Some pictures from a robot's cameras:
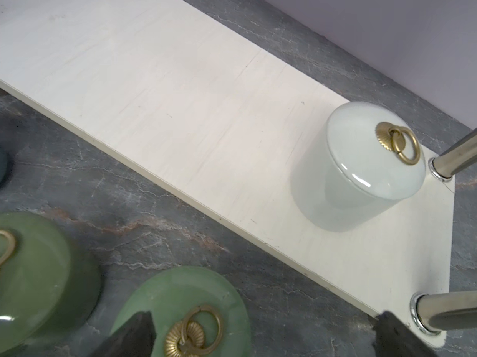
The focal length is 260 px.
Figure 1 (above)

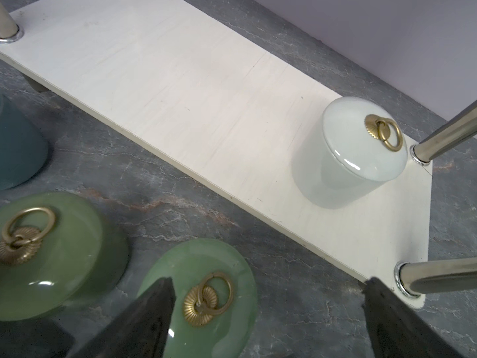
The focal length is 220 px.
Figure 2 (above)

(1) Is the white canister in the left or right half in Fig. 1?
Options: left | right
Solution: right
